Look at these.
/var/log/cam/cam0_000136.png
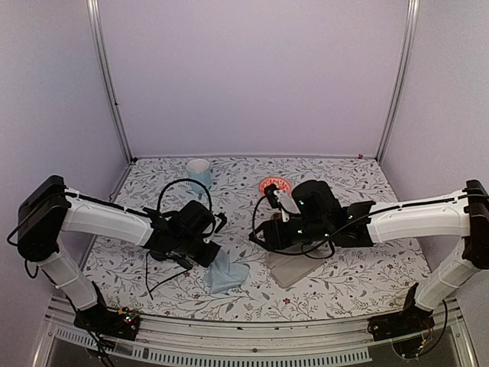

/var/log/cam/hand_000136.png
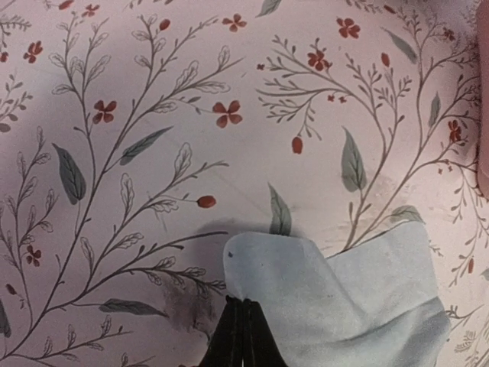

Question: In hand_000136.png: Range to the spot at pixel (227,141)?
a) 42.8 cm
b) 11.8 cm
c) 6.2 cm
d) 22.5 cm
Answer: b)

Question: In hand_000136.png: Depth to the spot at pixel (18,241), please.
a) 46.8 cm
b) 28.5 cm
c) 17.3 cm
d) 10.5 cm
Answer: d)

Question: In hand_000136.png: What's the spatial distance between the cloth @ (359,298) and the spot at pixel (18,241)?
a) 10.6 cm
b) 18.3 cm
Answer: b)

